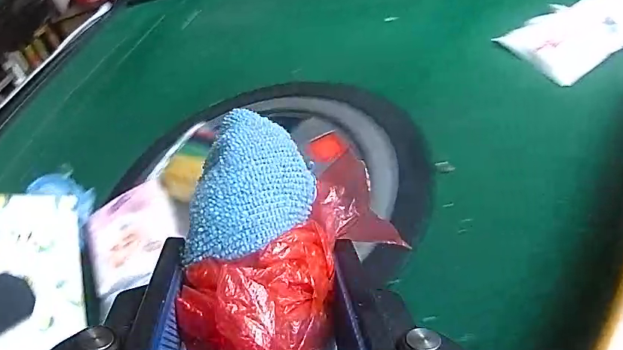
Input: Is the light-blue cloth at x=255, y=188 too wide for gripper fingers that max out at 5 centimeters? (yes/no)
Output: no
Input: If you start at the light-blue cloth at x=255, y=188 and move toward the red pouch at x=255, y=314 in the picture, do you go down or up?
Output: down
